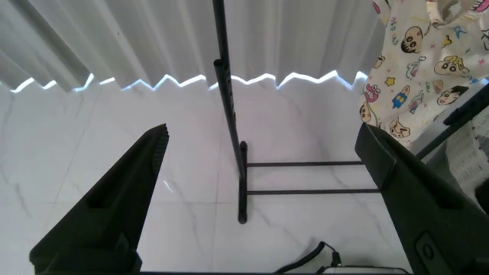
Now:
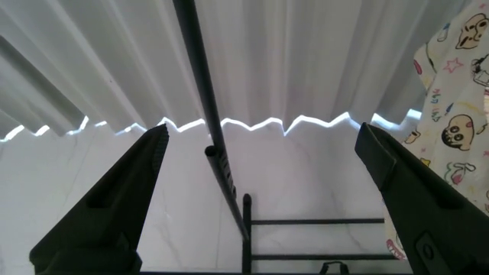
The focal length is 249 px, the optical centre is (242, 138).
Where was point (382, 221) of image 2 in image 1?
[362, 162]
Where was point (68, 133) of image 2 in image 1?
[74, 90]
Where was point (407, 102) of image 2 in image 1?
hidden
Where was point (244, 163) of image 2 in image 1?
[240, 115]
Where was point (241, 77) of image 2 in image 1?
[239, 32]
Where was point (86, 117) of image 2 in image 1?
[91, 74]
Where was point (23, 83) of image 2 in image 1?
[32, 35]
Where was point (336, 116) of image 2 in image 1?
[325, 73]
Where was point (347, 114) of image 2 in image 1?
[335, 72]
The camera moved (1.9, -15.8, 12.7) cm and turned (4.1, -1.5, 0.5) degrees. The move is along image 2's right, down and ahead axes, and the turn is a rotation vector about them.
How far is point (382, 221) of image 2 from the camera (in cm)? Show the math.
Match in image 1: (362, 162)
Lens distortion: small
Without the rotation = (362, 162) rotated by (-4.1, 1.5, -0.5) degrees = (372, 179)
Disparity in y = 179 - 221 = -42 px
Pixels from centre = 179 - 138 = 41 px
Depth = (focal length * move down - pixels from centre * move ahead) / disparity = (249 * (-15.8) - 41 * 12.7) / (-42) = (-3934.2 - 520.7) / (-42) = -4454.9 / (-42) = 106.1 cm
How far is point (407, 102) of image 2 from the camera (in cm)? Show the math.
Match in image 1: hidden, so can't triangulate
Depth: about 121.8 cm
